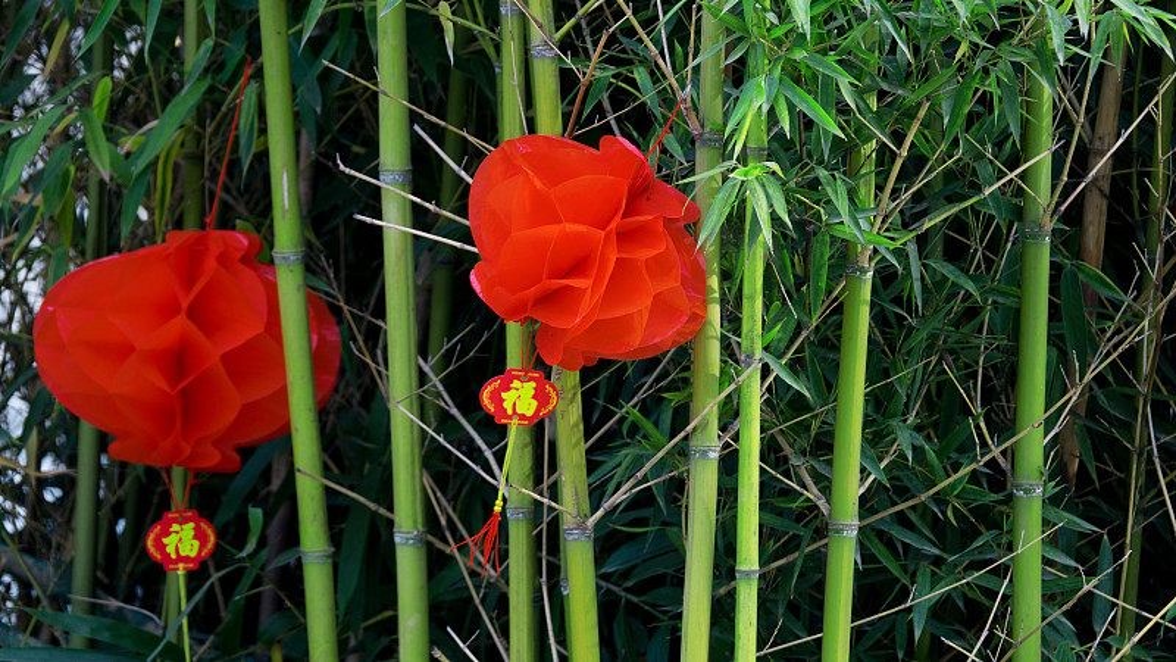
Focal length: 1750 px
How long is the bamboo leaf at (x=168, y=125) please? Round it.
0.1 m
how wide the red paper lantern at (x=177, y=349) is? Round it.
0.3 m
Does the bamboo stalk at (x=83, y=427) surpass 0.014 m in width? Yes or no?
yes
